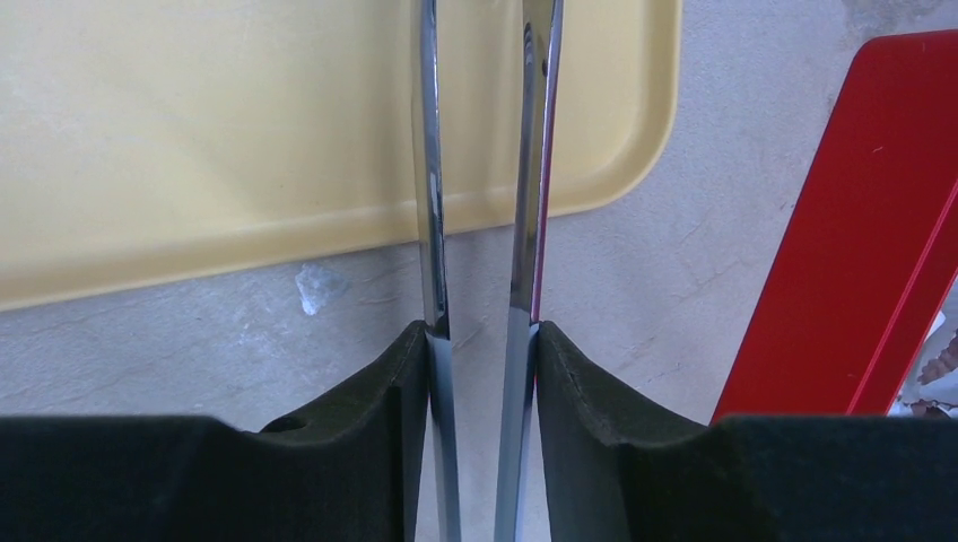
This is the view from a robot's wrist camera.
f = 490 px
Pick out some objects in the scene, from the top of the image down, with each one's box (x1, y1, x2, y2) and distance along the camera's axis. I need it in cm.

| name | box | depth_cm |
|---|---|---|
| cream plastic tray | [0, 0, 681, 308] | 13.3 |
| red box | [713, 30, 958, 421] | 18.9 |

